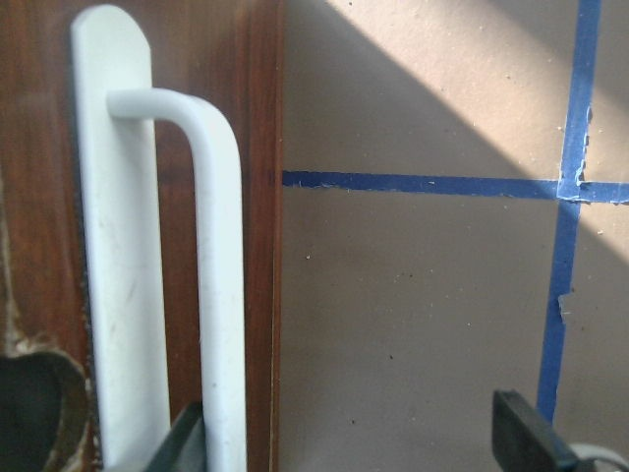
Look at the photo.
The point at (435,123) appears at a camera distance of 247 millimeters.
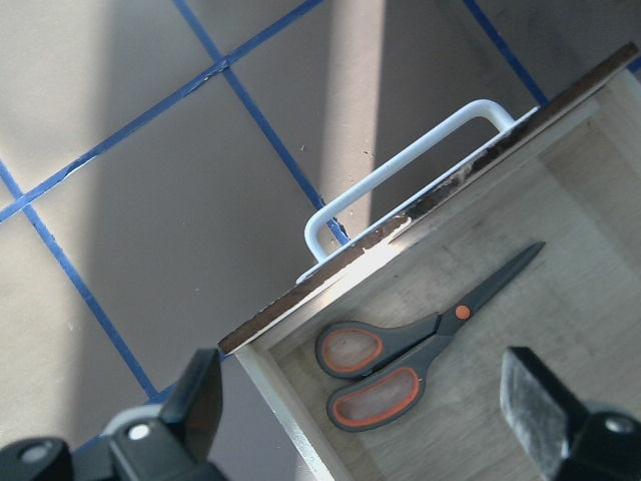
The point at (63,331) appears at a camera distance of 431 millimeters.
